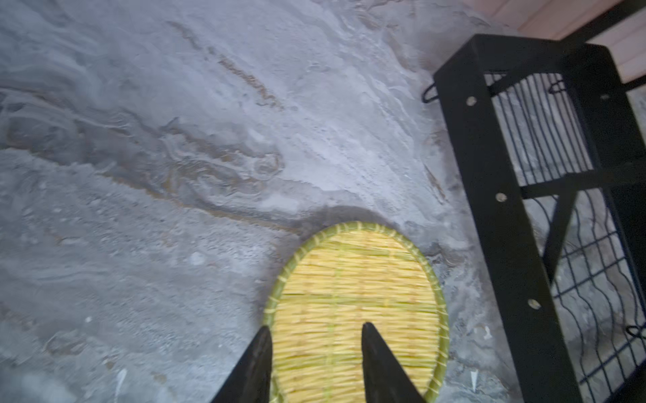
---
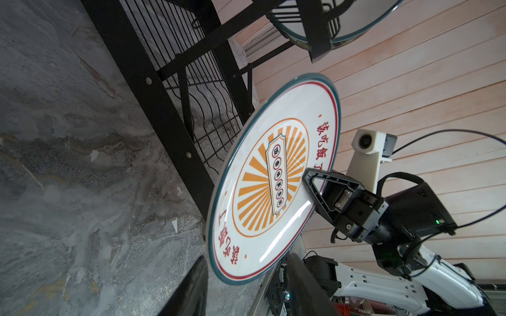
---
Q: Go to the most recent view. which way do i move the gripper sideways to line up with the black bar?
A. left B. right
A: A. left
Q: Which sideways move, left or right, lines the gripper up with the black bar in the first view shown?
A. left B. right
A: B. right
